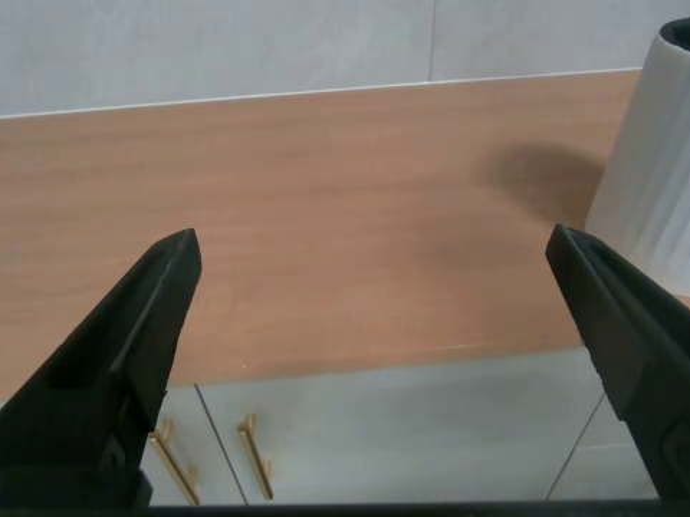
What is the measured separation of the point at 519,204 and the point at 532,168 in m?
0.093

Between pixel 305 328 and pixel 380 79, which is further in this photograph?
pixel 380 79

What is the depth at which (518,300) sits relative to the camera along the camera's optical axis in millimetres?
420

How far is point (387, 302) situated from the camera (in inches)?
16.73

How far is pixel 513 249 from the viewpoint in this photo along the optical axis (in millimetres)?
476

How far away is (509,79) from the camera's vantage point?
84.1 cm

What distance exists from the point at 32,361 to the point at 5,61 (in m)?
0.608

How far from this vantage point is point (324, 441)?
46.7 centimetres

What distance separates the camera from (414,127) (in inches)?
27.70

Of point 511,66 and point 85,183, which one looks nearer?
point 85,183

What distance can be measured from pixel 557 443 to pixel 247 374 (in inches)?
15.72

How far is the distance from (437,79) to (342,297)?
1.861ft

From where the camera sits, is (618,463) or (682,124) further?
(618,463)

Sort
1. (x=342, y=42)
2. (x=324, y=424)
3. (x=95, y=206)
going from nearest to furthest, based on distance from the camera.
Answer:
(x=324, y=424) < (x=95, y=206) < (x=342, y=42)

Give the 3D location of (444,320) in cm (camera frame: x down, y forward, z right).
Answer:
(5.5, 40.5, 8.7)

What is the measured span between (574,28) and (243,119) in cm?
59.0

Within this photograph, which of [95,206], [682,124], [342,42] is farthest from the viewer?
[342,42]

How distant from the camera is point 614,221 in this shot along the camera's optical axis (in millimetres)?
434

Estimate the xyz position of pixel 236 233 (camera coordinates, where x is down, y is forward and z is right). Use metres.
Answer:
(-0.028, 0.511, -0.119)

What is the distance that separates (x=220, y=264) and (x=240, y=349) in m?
0.116

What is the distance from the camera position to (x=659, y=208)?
38.8 centimetres

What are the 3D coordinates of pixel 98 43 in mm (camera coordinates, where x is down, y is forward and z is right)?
(-345, 736, -396)

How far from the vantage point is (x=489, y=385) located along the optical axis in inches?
17.03
